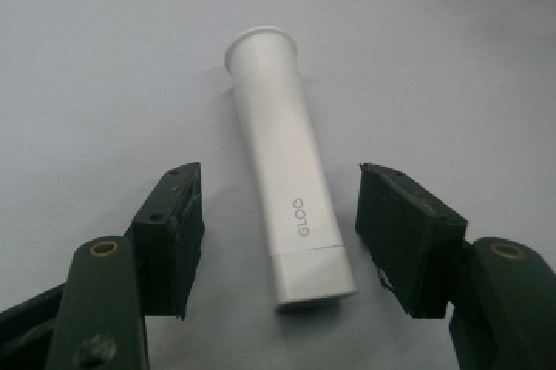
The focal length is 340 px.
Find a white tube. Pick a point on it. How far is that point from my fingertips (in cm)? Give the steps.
Where the fingertips would meet: at (277, 191), depth ≈ 11.2 cm
White tube: at (314, 279), depth ≈ 8.0 cm
Ahead = object depth - fingertip depth = 8.0 - 11.2 = -3.2 cm
Right of the fingertips ≈ 0.6 cm
Down from the fingertips ≈ 2.1 cm
Straight-line distance = sqrt(ahead^2 + right^2 + down^2) = sqrt((-3.2)^2 + 0.6^2 + 2.1^2) = 3.9 cm
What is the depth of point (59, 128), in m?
0.126
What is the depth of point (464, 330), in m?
0.061
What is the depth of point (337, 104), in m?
0.131
